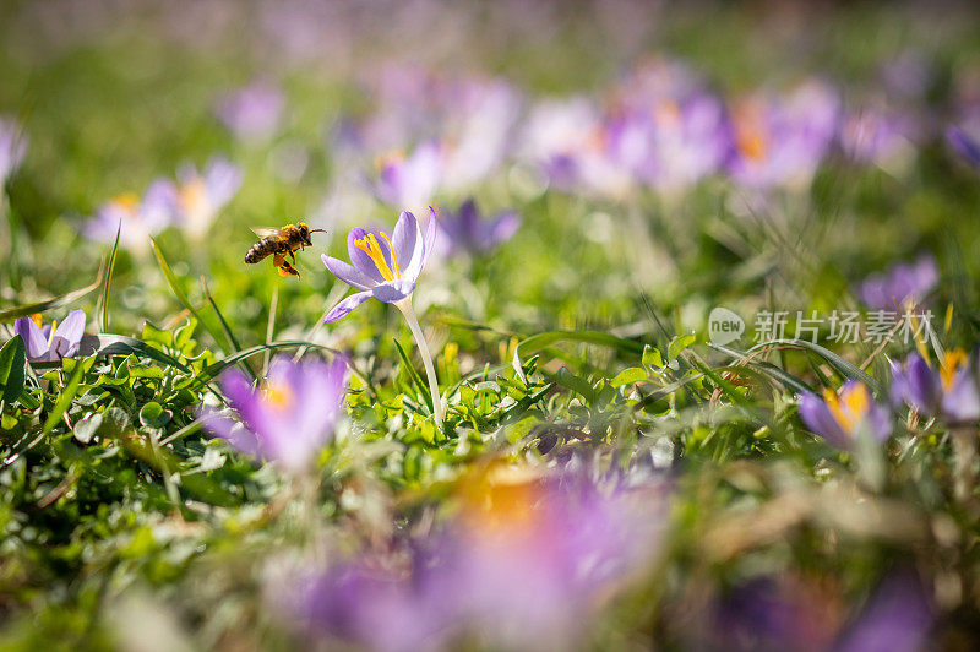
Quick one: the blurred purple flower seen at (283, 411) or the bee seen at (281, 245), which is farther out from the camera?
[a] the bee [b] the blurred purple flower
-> a
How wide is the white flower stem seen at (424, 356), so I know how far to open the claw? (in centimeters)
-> 0.4 centimeters
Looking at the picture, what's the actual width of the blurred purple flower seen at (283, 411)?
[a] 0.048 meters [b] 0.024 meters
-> a
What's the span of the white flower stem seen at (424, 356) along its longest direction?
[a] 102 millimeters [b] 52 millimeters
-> b
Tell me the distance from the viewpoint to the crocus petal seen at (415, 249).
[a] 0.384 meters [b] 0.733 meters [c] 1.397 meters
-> a
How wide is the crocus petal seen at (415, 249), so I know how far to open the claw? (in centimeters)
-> 1.1 centimeters
